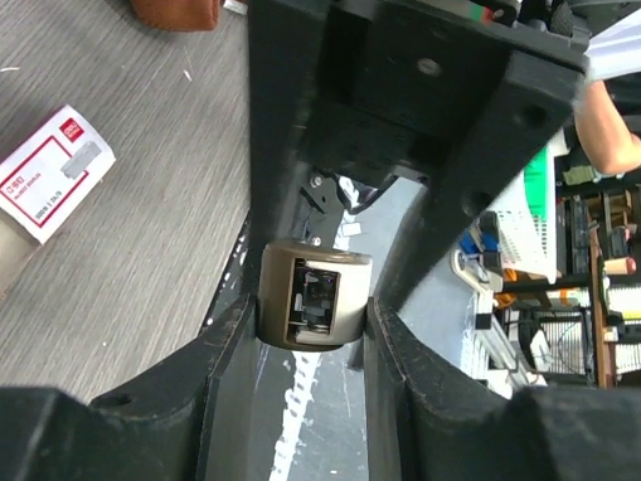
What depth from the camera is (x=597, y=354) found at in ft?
8.644

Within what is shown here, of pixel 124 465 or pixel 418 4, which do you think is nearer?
pixel 124 465

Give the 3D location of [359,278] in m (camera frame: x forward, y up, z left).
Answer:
(0.135, -0.010, -0.011)

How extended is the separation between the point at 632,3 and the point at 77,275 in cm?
30.6

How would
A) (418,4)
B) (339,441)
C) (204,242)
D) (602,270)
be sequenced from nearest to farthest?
(418,4) → (204,242) → (339,441) → (602,270)

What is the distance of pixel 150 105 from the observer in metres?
0.319

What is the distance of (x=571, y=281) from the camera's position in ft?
10.758

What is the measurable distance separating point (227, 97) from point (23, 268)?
0.668 feet

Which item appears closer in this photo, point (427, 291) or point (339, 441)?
point (339, 441)

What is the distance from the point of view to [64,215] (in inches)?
9.84

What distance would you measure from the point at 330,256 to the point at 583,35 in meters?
0.196

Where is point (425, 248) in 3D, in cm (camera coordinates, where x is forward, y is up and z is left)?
(16.7, -0.3, -3.5)

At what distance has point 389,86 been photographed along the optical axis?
157mm

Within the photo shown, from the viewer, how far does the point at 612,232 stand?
4.643 m

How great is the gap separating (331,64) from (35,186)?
165mm

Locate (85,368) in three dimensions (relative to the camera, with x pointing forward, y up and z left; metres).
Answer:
(0.259, -0.068, 0.126)

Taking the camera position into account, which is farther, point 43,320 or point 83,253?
point 83,253

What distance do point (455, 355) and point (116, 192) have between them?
56.1 cm

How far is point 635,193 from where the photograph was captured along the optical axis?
15.956 feet

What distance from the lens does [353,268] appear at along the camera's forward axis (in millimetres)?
133

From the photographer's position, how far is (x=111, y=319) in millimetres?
275

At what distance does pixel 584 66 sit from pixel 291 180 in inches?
3.73

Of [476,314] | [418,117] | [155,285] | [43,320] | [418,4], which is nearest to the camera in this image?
[418,4]
